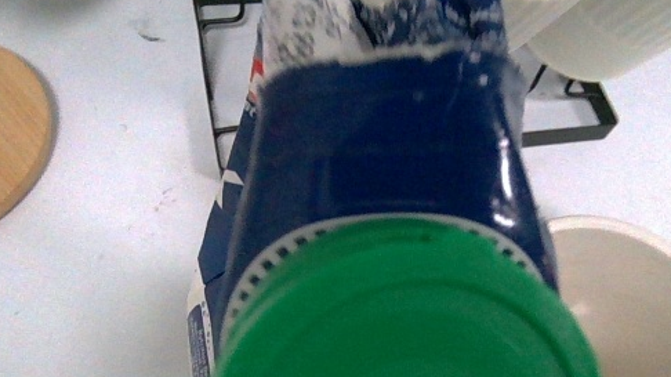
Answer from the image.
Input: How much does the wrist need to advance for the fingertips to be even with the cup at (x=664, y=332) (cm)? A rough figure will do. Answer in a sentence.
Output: Looking down the gripper's axis, the fingertips are behind the cup at (x=664, y=332) by 8 centimeters.
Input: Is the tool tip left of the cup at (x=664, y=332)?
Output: Yes.
